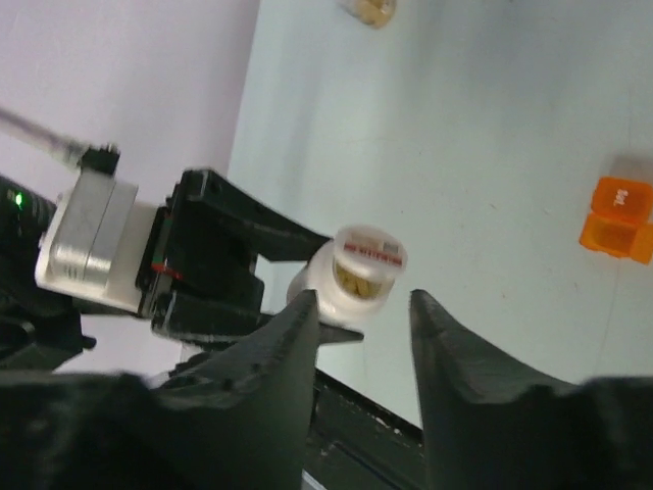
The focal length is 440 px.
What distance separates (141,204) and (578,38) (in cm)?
38.6

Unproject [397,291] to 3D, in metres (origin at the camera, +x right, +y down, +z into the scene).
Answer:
(0.082, 0.053, 0.500)

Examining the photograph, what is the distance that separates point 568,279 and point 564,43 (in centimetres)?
21.6

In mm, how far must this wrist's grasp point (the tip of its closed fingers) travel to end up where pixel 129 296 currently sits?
146

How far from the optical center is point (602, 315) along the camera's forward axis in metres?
0.335

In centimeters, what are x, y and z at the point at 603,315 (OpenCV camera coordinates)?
(22.4, 5.7, 33.4)

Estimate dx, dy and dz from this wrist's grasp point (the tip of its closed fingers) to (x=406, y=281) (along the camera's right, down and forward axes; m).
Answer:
(0.078, 0.023, 0.344)

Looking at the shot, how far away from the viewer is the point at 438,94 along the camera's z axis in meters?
0.486

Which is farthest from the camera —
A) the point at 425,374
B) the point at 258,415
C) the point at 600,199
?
the point at 600,199

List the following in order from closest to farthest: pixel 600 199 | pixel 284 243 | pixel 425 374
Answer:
1. pixel 425 374
2. pixel 284 243
3. pixel 600 199

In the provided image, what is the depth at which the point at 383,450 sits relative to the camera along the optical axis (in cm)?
48.4

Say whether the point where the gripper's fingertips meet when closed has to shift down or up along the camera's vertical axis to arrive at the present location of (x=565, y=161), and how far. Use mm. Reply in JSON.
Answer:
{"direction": "up", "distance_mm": 92}

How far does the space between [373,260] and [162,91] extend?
27.56 inches

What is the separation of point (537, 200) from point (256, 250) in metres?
0.256

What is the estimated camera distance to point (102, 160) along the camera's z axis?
0.204m

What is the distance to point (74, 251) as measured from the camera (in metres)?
0.190

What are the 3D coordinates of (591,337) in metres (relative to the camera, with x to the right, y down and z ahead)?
(0.217, 0.076, 0.340)

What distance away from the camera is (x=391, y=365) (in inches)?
19.48

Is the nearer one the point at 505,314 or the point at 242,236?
the point at 242,236

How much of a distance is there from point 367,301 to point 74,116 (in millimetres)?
673

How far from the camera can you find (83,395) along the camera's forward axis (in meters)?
0.035

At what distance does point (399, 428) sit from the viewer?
47.5 cm

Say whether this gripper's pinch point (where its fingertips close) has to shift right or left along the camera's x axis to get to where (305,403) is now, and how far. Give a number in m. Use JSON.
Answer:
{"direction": "left", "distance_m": 0.018}

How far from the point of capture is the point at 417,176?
49.5cm

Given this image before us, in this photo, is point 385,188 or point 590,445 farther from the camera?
point 385,188

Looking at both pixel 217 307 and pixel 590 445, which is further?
pixel 217 307

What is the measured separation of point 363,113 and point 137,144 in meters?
0.420
